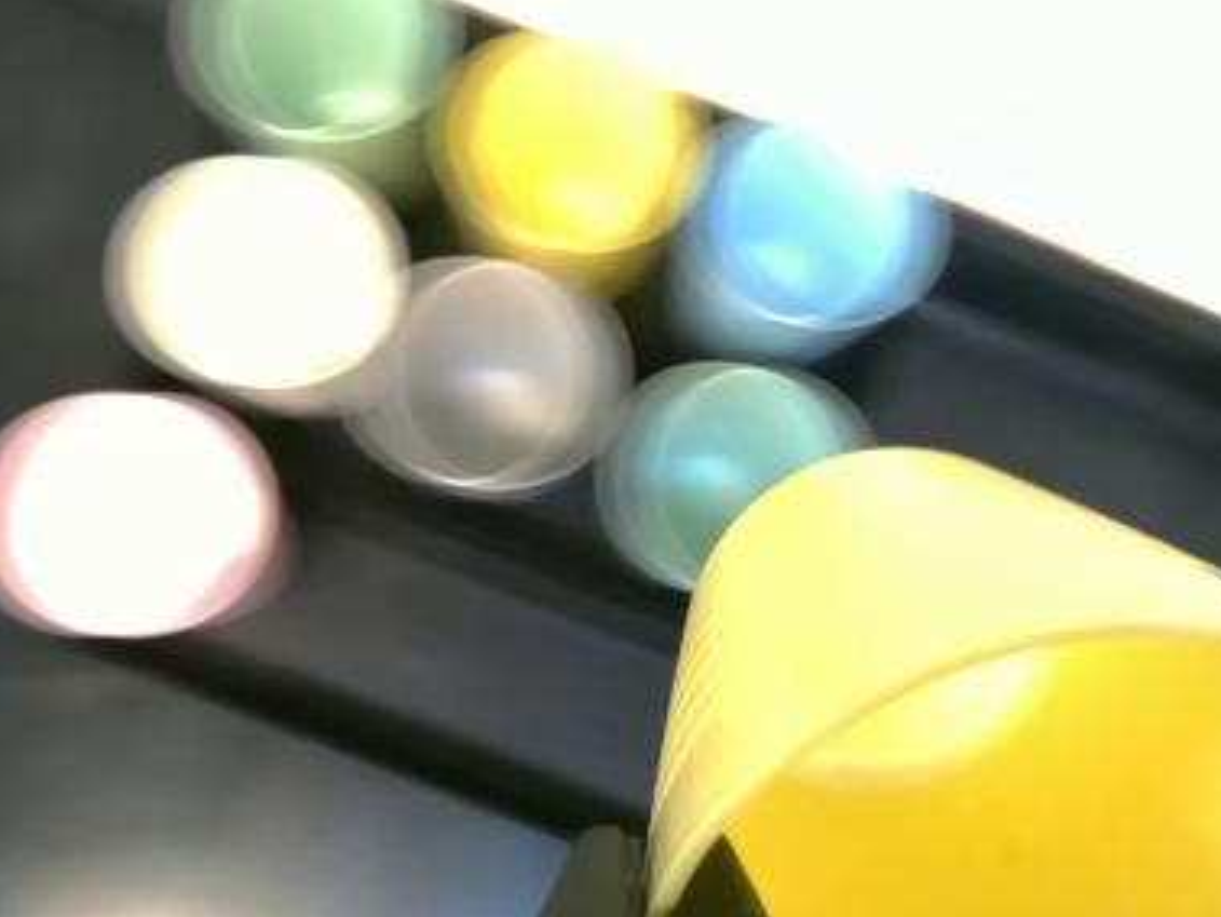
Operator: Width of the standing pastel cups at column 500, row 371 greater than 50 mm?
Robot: yes
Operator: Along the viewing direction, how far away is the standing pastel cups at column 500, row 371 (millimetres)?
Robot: about 341 mm
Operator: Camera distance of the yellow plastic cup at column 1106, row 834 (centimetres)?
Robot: about 14.5 cm
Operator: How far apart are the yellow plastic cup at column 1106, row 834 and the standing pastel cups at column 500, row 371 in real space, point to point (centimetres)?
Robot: about 24.3 cm
